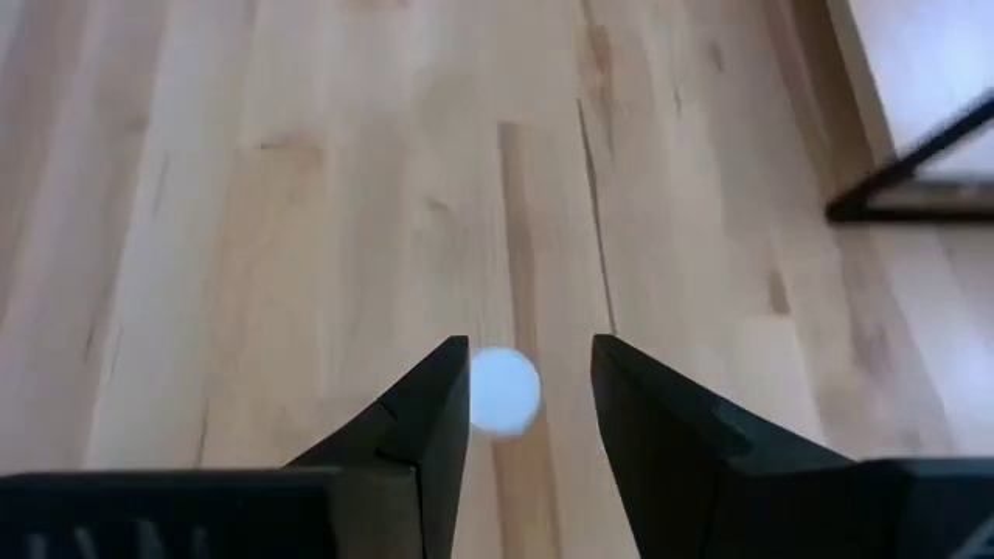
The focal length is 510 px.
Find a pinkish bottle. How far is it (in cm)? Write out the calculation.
Location: (503, 387)
Opposite edges: (504, 348), (504, 437)
Size in the image = 437 - 348 = 89 px
Physical size ~ 2.7 cm
Distance = focal length * physical size / size in the image = 510 * 2.7 / 89 = 15.5 cm
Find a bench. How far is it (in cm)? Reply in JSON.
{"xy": [311, 233], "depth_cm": 23.7}
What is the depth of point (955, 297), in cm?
24.1
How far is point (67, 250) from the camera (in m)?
0.228
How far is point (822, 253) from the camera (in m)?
0.246
